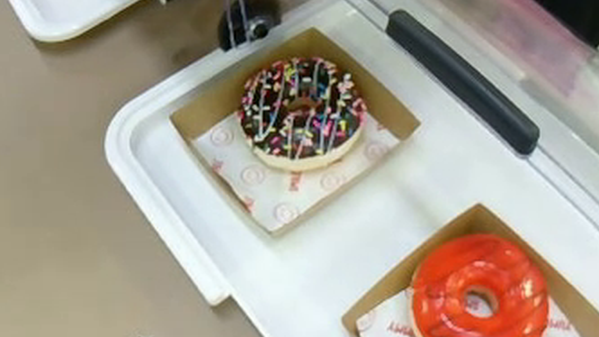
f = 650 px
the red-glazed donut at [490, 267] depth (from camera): 40.8 cm
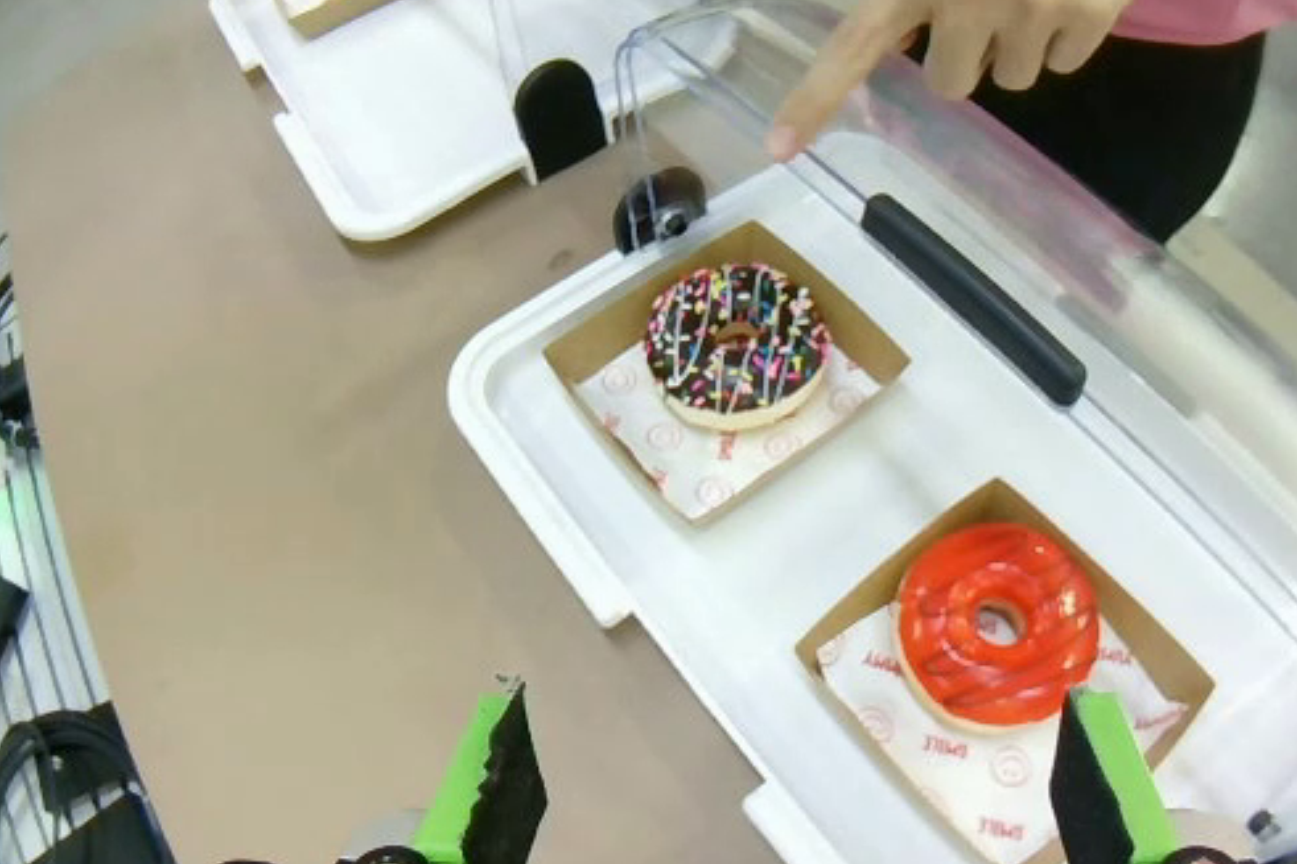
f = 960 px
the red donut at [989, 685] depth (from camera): 38.9 cm
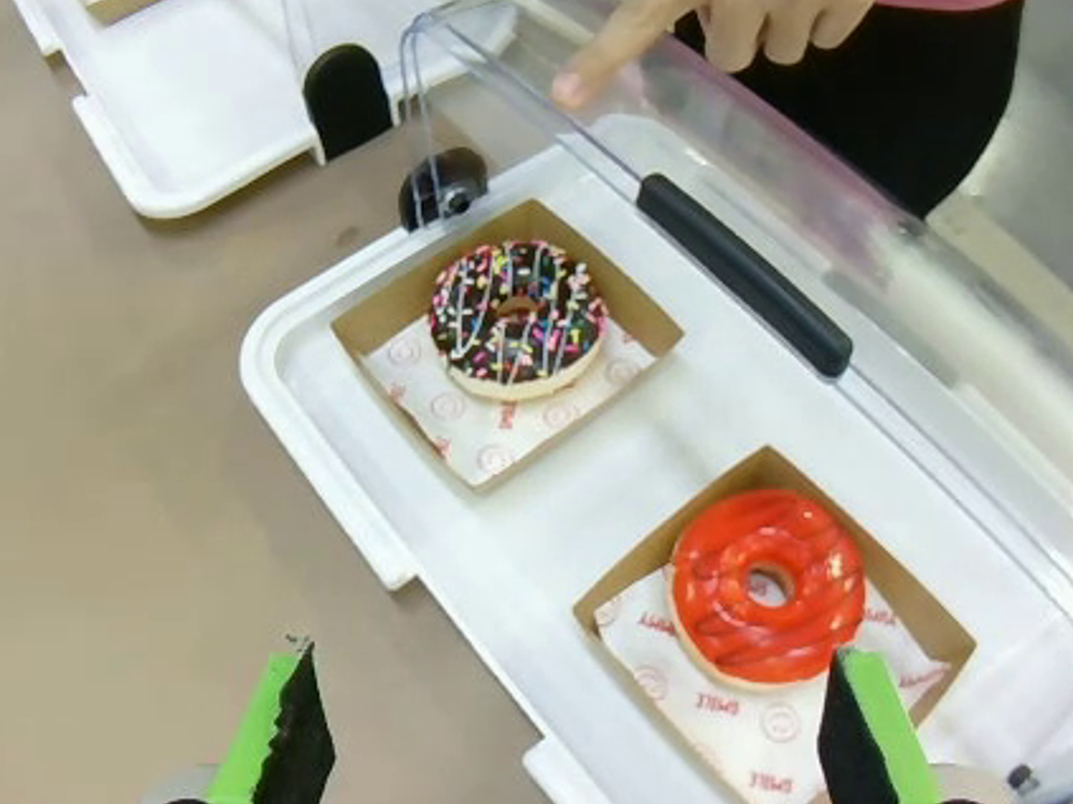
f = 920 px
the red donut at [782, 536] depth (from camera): 40.8 cm
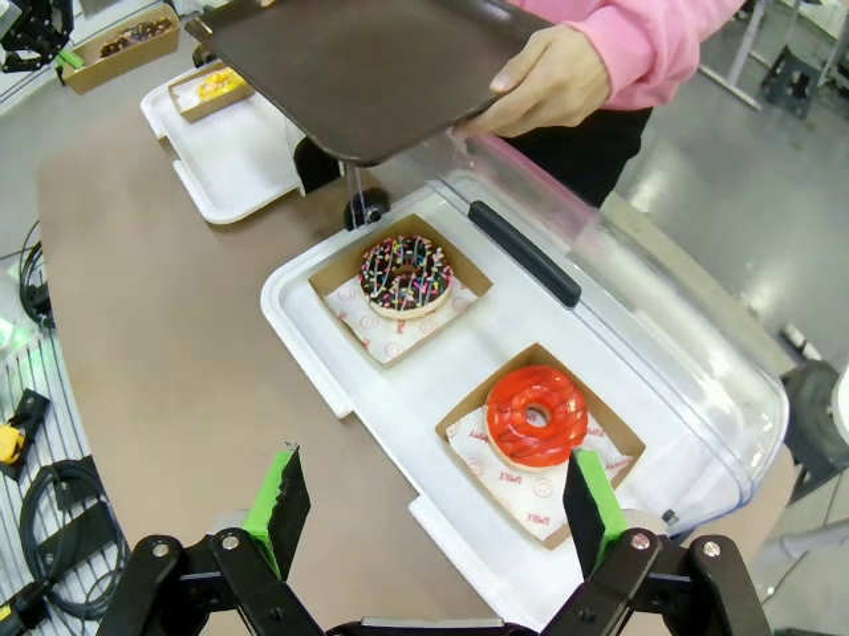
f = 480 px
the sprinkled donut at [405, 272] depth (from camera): 47.7 cm
